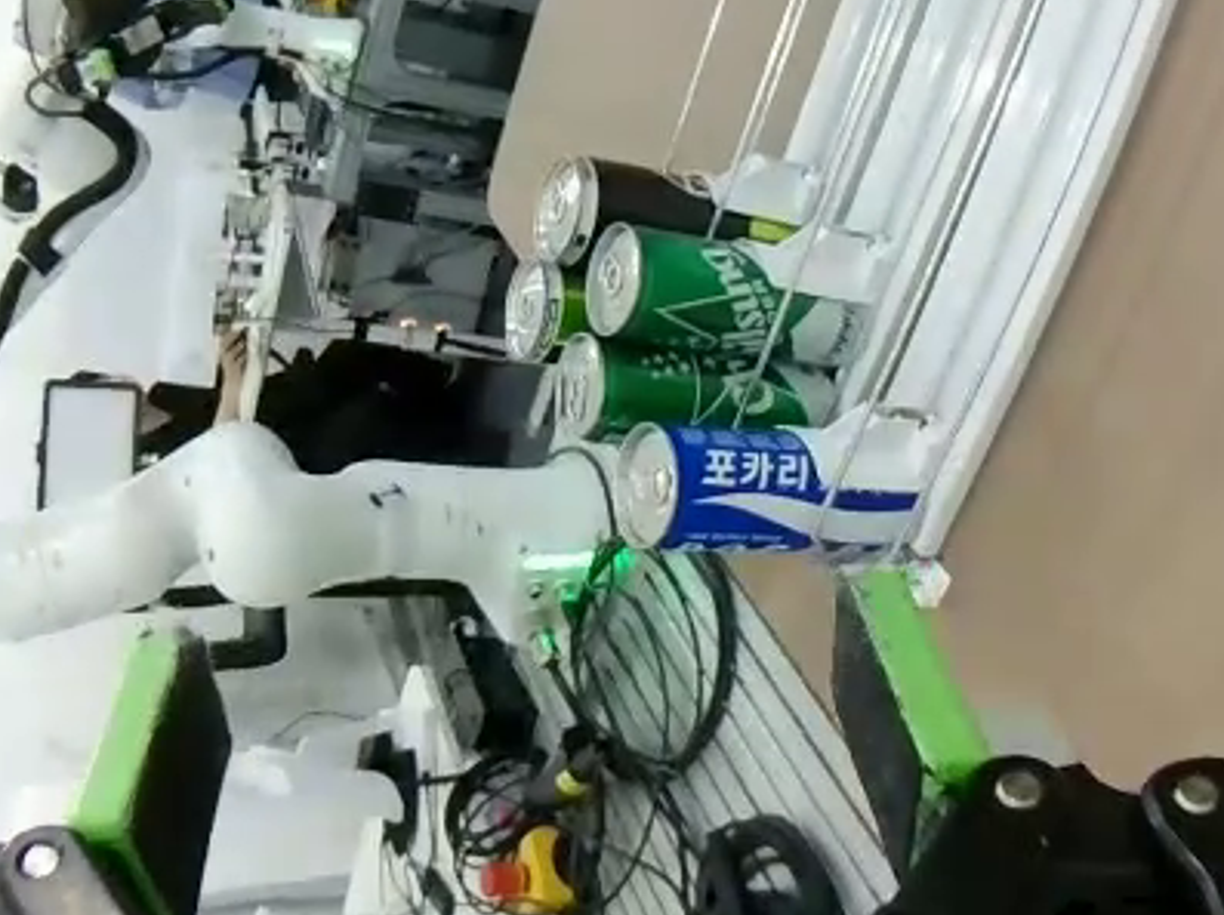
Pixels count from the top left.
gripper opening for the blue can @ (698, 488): 0.049 m.
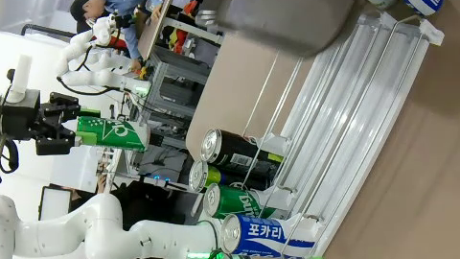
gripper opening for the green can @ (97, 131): 0.048 m.
